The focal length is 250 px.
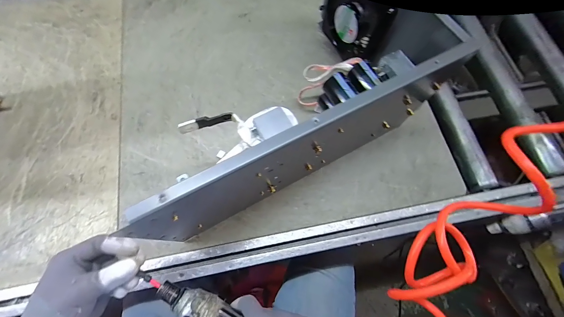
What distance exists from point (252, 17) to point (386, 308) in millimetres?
1198

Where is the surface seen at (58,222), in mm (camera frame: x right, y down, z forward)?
(-363, 104, 408)

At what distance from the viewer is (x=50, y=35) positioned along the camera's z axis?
534mm

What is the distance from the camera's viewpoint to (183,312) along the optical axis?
0.26 meters

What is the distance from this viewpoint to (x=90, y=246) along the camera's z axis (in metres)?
0.27

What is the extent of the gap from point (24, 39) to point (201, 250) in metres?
0.59

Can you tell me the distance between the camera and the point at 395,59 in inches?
14.52

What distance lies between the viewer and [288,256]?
401 millimetres

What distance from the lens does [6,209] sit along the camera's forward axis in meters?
0.41

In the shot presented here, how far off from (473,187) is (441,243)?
294 millimetres

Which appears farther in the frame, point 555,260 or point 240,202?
point 555,260

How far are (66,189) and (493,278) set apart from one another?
1.45 meters

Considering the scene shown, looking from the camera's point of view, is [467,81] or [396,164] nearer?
[396,164]

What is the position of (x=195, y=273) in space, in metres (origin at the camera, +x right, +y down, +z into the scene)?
(-0.133, 0.176, 0.386)

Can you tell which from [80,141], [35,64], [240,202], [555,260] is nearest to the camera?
[240,202]

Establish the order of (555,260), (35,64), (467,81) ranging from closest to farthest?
(35,64) → (555,260) → (467,81)

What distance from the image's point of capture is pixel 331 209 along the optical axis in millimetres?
432

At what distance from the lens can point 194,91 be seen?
50.3cm

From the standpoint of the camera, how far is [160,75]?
0.51 m

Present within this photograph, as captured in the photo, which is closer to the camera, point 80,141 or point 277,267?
point 80,141

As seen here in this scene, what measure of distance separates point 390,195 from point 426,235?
18.2 centimetres

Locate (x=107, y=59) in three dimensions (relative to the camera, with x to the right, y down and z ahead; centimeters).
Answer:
(-35.9, -20.4, 51.7)

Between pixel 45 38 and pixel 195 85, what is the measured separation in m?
0.34
